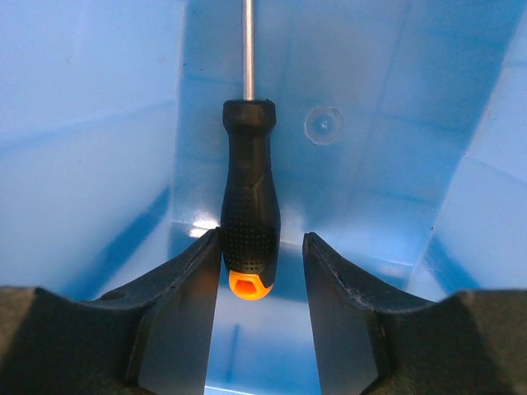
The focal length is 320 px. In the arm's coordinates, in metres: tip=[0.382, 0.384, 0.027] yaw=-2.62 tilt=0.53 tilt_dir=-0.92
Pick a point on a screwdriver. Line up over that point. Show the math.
Screwdriver: pixel (249, 223)
Spot straight below the gripper: (261, 237)
Offset right in the image ≈ -0.003 m
Offset up in the image ≈ 0.015 m
Image right, in the arm's axes = (cos(yaw), sin(yaw)) = (cos(-2.62), sin(-2.62)) = (-0.867, -0.498)
Image up, in the arm's axes = (-sin(yaw), cos(yaw)) = (0.498, -0.867)
Move = offset right × image right + offset up × image up = -0.003 × (-0.867, -0.498) + 0.015 × (0.498, -0.867) = (0.010, -0.012) m
New position = tip + move = (0.382, 0.384) + (0.010, -0.012) = (0.392, 0.372) m
Length of the move = √(0.010² + (-0.012)²) = 0.016 m
Lined up before moving (within 0.02 m)? 0.016 < 0.02, so yes
